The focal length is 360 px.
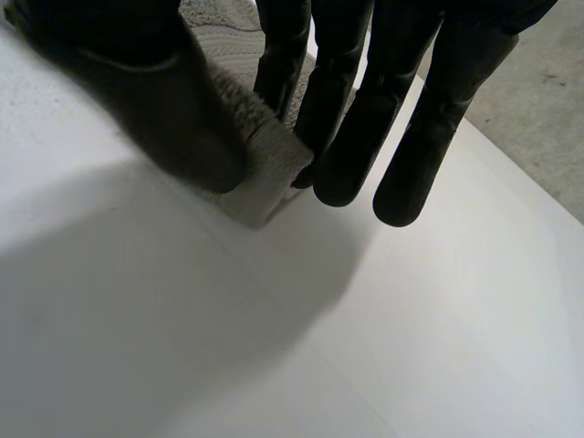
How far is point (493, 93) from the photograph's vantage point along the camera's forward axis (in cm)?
52.7

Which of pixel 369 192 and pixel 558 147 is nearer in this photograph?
pixel 369 192

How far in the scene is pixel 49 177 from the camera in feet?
0.358

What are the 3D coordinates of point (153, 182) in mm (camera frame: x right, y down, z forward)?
(-48, -12, 128)

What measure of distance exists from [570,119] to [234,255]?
0.567 m

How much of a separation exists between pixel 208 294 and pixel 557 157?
0.587m

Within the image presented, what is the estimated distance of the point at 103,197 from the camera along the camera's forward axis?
0.375ft

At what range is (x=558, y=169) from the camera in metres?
0.520

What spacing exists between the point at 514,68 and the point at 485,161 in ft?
0.574

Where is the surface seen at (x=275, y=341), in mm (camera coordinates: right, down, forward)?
(-5, 42, 119)

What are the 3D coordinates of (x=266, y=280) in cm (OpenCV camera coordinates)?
(-0.8, 2.4, 13.2)

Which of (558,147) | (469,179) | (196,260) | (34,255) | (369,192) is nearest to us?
(34,255)

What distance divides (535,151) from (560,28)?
16.1 cm

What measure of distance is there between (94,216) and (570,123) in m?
0.607

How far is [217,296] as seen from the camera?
0.384ft

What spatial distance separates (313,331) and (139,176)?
0.273 feet

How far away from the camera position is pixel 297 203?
0.546ft

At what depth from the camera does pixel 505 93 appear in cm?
52.0

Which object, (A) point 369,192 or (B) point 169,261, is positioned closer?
(B) point 169,261

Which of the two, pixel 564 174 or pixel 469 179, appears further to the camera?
pixel 564 174

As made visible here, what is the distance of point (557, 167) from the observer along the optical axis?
0.520 meters

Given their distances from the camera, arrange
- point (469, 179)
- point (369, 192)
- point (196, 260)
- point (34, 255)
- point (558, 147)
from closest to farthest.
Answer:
point (34, 255), point (196, 260), point (369, 192), point (469, 179), point (558, 147)

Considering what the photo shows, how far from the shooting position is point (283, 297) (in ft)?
0.430
